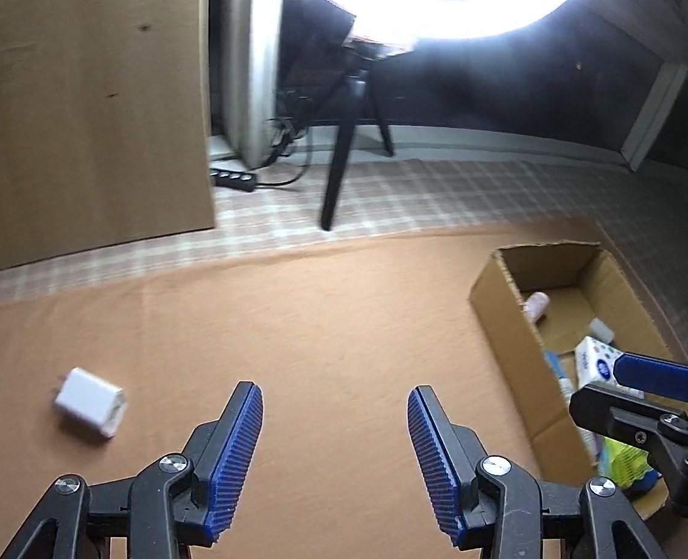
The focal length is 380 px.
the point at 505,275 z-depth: 11.2 in
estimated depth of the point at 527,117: 22.9 in
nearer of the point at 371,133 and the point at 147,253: The point at 147,253
